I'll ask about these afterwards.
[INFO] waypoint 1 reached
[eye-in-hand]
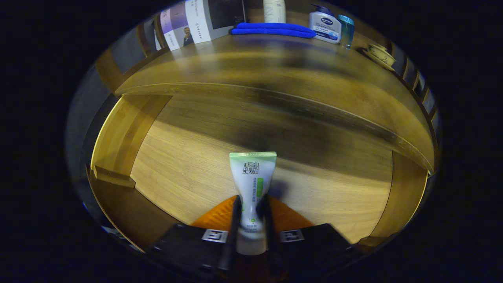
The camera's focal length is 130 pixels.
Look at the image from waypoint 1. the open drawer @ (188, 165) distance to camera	169 millimetres
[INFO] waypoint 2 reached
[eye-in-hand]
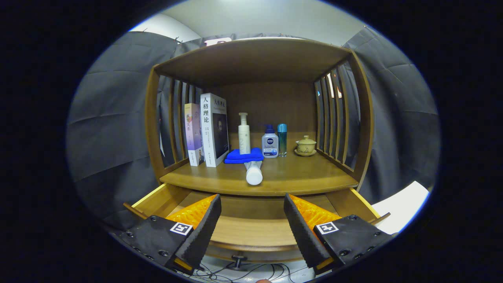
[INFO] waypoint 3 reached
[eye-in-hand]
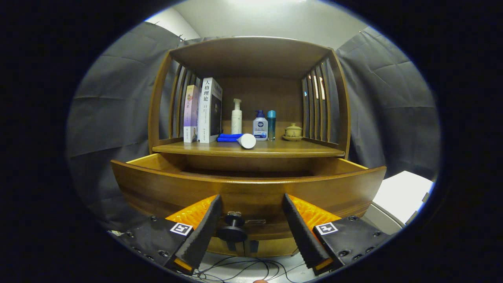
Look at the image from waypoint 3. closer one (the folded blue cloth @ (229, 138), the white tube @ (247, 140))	the white tube
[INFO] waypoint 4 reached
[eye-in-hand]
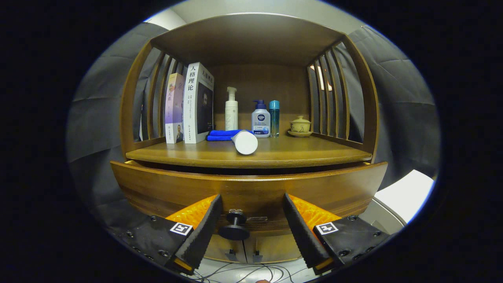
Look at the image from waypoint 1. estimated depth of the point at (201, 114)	199 millimetres
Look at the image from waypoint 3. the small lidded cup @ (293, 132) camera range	507 millimetres
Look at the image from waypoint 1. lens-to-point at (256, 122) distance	188 millimetres
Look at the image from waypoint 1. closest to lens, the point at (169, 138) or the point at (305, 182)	the point at (305, 182)
